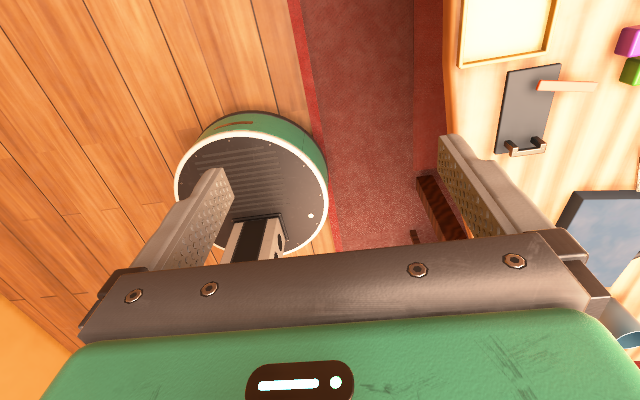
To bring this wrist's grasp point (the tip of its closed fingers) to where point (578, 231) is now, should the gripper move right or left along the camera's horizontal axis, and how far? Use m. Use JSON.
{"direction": "right", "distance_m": 0.471}

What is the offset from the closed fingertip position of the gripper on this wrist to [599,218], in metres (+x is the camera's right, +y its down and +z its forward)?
(0.493, 0.050, 0.388)

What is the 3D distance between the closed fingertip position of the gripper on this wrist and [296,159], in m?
0.899

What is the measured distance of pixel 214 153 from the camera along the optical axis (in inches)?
40.97

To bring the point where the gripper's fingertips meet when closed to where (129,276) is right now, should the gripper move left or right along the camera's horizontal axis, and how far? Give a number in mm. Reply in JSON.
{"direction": "left", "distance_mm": 58}

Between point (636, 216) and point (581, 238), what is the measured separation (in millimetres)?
88

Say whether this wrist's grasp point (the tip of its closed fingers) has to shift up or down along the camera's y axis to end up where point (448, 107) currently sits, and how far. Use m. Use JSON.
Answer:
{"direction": "up", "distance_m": 0.129}

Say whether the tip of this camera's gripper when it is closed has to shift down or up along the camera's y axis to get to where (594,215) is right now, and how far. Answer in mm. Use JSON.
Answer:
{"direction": "down", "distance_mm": 44}

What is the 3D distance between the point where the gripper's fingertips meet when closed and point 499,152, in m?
0.447

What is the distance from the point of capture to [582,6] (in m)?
0.393

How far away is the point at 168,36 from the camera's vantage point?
108.2 cm

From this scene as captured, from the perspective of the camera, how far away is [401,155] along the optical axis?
131.1 cm

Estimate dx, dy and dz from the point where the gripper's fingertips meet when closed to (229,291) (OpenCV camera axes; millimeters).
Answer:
(-27, 39, -89)

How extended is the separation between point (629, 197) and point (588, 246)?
0.367ft

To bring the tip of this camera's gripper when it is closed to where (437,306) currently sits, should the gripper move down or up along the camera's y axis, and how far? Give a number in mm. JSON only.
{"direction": "down", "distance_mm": 38}

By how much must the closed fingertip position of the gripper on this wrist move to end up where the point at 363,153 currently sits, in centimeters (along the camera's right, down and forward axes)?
(17.9, -18.0, 114.4)

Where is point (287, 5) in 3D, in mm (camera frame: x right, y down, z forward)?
(-108, -644, 1025)

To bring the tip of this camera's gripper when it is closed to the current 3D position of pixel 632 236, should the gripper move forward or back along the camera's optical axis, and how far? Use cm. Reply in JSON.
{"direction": "forward", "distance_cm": 41.0}

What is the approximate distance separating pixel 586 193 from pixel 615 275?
0.235 m

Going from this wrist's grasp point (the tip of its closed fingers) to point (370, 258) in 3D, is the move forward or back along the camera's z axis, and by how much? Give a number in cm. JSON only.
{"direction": "back", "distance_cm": 8.8}
